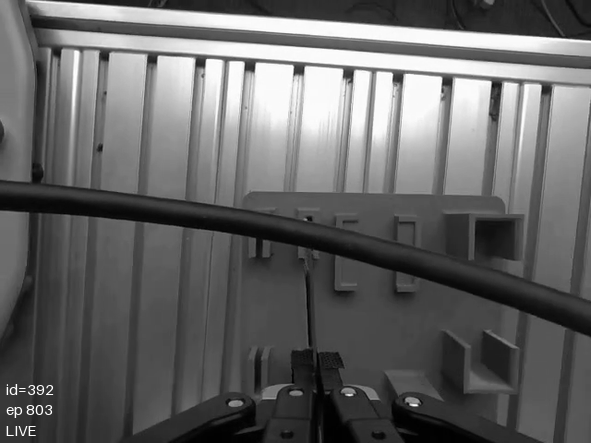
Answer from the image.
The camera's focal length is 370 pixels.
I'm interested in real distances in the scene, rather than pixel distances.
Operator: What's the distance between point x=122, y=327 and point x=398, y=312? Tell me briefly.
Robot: From point x=122, y=327 to point x=398, y=312 it is 0.23 m.
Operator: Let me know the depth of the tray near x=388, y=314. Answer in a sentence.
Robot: Seen from the camera, the tray near x=388, y=314 lies at a depth of 0.29 m.
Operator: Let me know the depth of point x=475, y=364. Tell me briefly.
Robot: The camera is separated from point x=475, y=364 by 0.28 m.
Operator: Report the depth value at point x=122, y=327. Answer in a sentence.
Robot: The distance between the camera and point x=122, y=327 comes out to 0.30 m.
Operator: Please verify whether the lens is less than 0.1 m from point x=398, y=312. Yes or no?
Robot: No.
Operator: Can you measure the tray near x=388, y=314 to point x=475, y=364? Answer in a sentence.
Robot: Point x=475, y=364 lies at a distance from the tray near x=388, y=314 of about 0.08 m.
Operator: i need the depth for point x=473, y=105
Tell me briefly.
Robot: Measured from the camera, point x=473, y=105 is 0.29 m away.
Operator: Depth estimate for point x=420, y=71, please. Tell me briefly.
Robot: The photo places point x=420, y=71 at a depth of 0.29 m.
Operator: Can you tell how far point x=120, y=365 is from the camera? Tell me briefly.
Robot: The range from the camera to point x=120, y=365 is 0.30 m.
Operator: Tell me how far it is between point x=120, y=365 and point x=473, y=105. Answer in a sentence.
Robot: The direct distance between point x=120, y=365 and point x=473, y=105 works out to 0.36 m.
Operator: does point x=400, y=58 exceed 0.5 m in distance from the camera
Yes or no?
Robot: No.
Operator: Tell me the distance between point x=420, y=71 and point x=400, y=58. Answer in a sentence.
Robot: The segment joining point x=420, y=71 and point x=400, y=58 has a length of 0.02 m.
